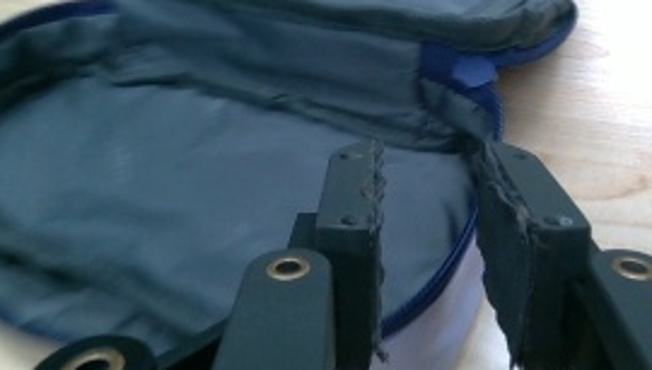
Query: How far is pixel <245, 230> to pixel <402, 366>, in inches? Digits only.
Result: 2.7
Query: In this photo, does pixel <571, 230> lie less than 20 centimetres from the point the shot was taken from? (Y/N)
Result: Y
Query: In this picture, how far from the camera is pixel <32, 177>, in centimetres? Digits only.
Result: 21.6
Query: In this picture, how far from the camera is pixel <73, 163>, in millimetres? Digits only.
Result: 219
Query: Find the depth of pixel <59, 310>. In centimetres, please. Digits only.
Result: 17.8
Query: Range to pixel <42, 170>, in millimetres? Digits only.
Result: 218
